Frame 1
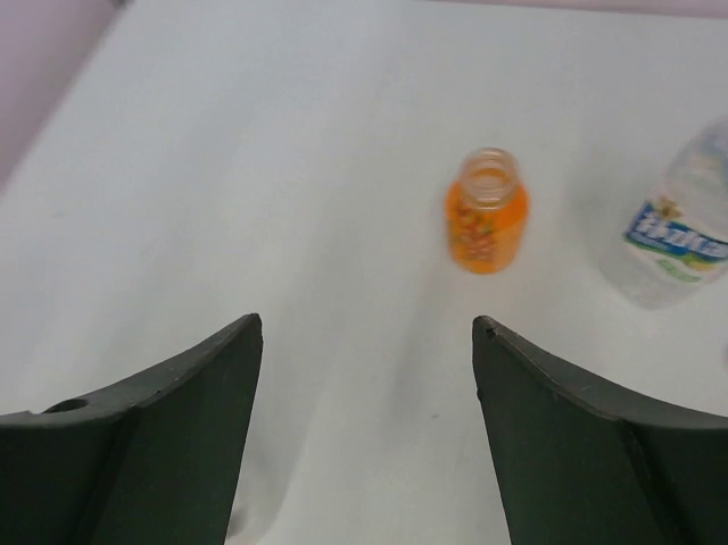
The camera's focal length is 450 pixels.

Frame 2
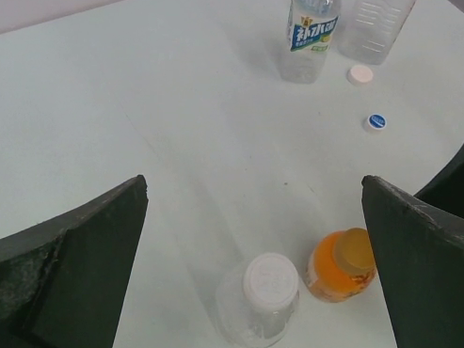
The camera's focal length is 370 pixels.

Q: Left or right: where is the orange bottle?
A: right
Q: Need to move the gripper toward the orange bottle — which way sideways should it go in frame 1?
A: right
